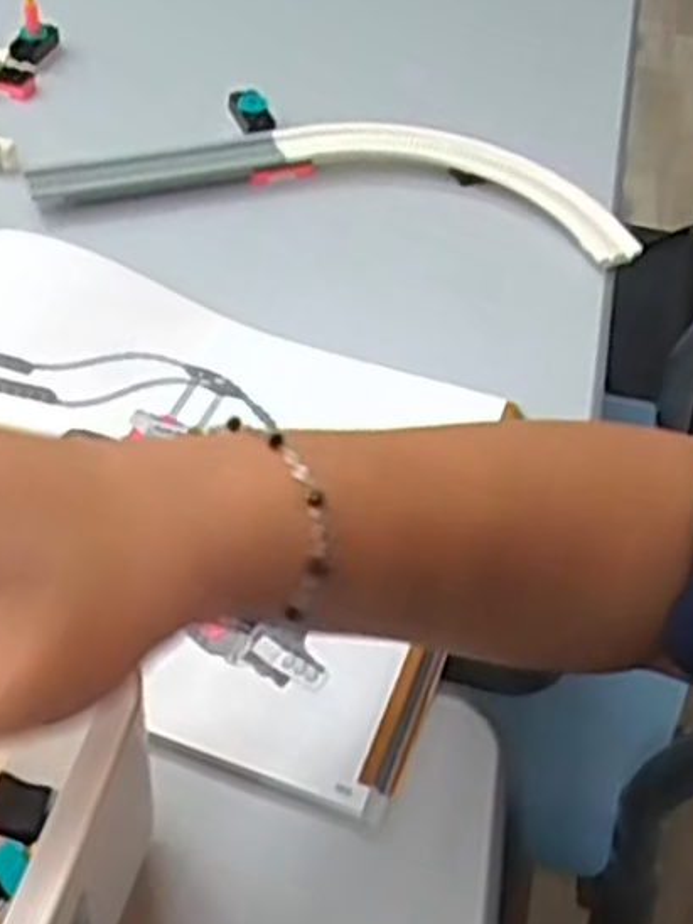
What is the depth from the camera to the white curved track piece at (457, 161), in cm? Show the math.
Edge pixels: (279, 129), (640, 247)
True size across the view: about 19.1 cm
Size in the image = sqrt((640 - 279)^2 + (247 - 129)^2) = 380 px
Focal length: about 1120 px
Distance = focal length * true size / size in the image = 1120 * 19.1 / 380 = 56.3 cm
